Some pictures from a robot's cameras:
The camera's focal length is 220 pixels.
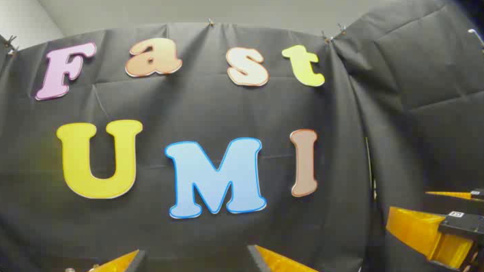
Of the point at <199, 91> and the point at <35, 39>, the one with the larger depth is the point at <35, 39>.
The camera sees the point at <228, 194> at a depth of 0.811 m.
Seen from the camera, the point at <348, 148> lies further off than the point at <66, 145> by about 0.200 m.
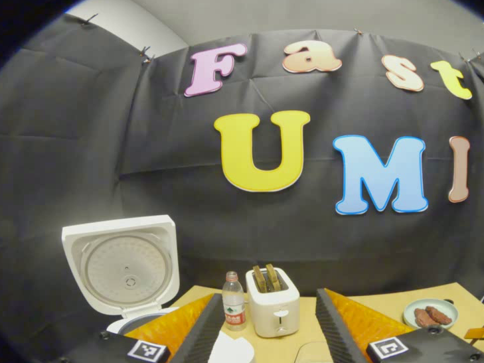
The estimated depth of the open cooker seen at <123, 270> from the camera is 0.376 m.
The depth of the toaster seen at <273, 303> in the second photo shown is 0.469 m.
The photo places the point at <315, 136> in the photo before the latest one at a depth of 0.942 m.
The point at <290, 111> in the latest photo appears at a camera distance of 0.754 m.
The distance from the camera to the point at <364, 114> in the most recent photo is 0.674 m.
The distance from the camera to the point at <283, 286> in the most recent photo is 0.563 m.
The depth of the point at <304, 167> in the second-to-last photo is 0.900 m.
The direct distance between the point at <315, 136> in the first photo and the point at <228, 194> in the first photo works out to 0.476 m.
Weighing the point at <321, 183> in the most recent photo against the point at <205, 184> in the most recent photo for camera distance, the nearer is the point at <321, 183> in the most recent photo.
